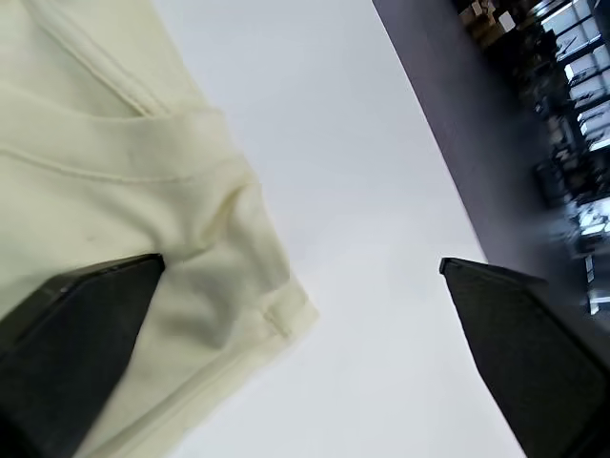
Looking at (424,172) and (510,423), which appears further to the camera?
(424,172)

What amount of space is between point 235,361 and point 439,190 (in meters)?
0.227

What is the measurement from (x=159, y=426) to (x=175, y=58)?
127mm

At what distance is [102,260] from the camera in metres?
0.083

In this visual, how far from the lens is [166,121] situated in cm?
9.6

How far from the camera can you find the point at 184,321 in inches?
3.68

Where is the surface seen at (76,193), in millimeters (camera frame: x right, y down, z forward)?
(-65, -15, 82)

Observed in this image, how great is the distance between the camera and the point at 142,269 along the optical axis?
8.5 centimetres

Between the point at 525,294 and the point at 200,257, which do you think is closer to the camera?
the point at 525,294

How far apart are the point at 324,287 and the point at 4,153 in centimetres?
11.7

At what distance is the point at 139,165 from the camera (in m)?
0.091

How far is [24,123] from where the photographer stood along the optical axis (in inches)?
3.01

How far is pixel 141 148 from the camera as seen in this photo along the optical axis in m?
0.092

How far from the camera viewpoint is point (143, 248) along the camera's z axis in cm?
9.0

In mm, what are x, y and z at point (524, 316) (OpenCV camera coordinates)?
(47, 15, 61)

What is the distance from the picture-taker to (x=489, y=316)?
7.4cm

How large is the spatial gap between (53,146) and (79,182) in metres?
0.011

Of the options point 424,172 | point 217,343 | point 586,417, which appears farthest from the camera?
point 424,172

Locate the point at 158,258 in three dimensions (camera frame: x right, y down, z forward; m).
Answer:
(-0.047, 0.004, 0.093)

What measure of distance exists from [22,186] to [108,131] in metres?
0.027

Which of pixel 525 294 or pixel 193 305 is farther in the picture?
pixel 193 305

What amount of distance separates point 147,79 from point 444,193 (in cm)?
24.0

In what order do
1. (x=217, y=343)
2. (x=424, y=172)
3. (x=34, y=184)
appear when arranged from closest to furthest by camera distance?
1. (x=34, y=184)
2. (x=217, y=343)
3. (x=424, y=172)
